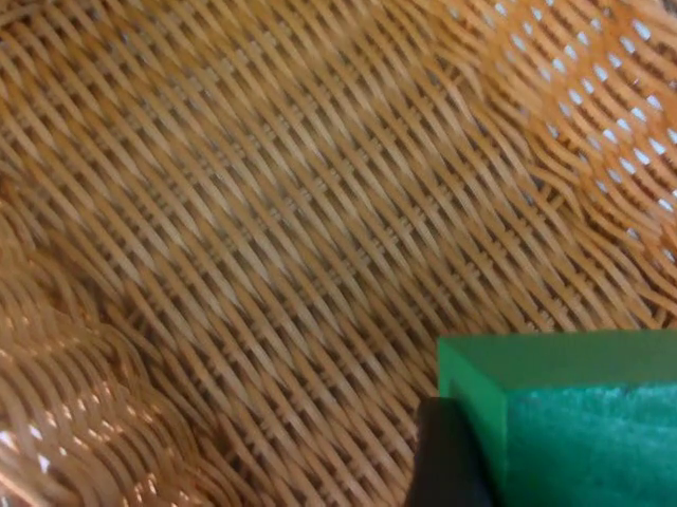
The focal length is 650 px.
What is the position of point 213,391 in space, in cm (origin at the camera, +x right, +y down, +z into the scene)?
(-3.7, 3.6, 18.4)

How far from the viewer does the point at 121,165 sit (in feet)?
0.64

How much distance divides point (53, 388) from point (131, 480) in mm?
28

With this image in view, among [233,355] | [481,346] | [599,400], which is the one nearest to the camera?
[599,400]

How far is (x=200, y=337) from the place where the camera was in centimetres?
18.7

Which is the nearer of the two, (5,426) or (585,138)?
(5,426)

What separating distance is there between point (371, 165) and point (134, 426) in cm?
10.1

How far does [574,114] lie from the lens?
0.18 meters

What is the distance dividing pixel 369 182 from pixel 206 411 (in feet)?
0.27

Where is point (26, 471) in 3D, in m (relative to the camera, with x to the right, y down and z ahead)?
(-0.063, 0.041, 0.131)

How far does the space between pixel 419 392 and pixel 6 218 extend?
0.13m

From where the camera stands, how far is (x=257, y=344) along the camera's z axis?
0.19m

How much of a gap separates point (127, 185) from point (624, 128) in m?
0.14

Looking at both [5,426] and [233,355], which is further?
[233,355]

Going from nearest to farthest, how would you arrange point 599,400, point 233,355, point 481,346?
point 599,400, point 481,346, point 233,355

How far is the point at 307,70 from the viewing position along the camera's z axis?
203 millimetres

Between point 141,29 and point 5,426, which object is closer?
point 5,426

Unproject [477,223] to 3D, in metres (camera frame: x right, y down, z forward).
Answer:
(0.041, -0.013, 0.197)

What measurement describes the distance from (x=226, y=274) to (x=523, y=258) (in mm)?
88

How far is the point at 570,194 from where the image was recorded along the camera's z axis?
0.20 metres

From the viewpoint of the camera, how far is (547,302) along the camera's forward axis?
0.631 ft

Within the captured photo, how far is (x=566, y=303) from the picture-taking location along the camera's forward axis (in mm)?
193

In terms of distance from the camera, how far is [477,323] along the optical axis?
7.53 inches
